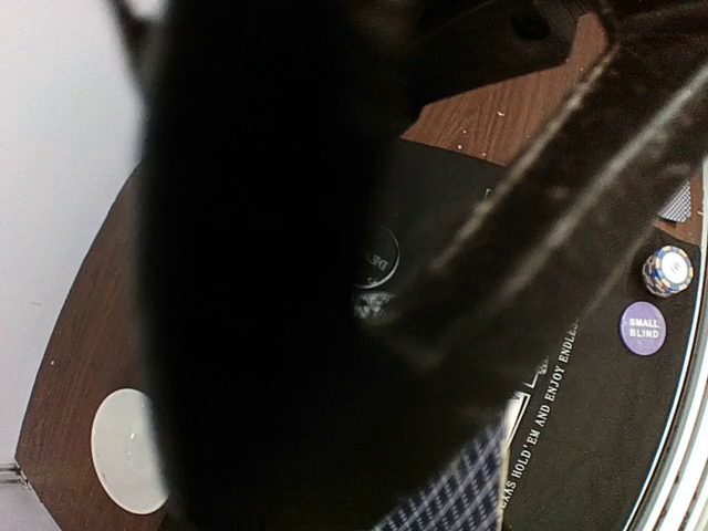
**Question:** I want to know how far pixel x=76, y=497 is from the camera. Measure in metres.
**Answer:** Around 0.316 m

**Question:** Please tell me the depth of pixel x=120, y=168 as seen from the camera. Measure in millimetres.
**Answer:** Around 443 mm

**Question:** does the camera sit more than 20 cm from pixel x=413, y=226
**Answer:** Yes

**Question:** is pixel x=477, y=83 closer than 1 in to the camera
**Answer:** No

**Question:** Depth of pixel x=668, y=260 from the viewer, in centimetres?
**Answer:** Around 24.2 cm

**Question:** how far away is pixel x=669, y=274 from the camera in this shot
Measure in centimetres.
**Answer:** Around 23.8 cm

